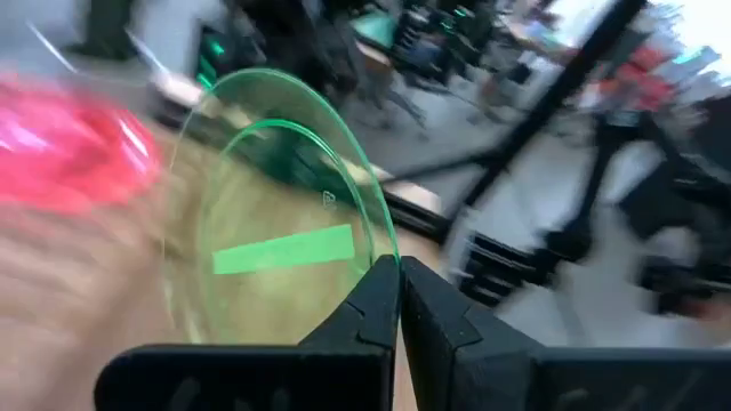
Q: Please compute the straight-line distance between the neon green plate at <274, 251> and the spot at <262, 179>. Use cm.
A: around 3.6 cm
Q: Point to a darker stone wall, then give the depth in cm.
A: I can't tell, because I don't see any darker stone wall.
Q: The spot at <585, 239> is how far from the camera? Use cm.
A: around 76.7 cm
